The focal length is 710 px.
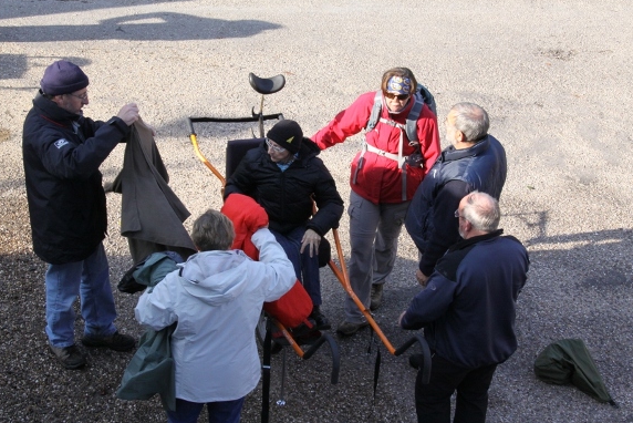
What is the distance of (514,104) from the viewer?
8.75 m

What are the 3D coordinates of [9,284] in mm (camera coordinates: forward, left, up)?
(5151, 2221, -524)

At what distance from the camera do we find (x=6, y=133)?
7.18 m

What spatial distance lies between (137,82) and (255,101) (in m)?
1.42

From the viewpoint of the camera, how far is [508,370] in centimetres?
481

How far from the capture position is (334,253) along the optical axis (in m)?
5.88

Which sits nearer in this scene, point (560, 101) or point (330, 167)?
point (330, 167)

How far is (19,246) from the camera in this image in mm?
5572

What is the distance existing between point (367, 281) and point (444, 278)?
1611 millimetres

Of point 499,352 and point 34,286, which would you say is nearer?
point 499,352

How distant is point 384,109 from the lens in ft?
15.3

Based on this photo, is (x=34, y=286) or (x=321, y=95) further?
(x=321, y=95)

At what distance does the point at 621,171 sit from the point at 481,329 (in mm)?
4859

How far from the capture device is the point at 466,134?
4.05 metres

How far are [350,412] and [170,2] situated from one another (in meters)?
8.55

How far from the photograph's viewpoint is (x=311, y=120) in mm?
8022

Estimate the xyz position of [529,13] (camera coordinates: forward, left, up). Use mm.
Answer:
(11819, -3548, 3290)

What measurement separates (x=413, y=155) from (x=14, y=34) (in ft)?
22.9

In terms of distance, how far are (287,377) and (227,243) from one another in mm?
1696

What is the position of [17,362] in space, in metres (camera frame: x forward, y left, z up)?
(4.45, 1.87, -0.95)

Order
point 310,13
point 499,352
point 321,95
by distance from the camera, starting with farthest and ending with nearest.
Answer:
point 310,13 > point 321,95 > point 499,352

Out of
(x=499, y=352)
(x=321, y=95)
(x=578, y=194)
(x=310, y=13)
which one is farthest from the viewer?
(x=310, y=13)

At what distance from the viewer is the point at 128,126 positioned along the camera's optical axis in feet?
13.1
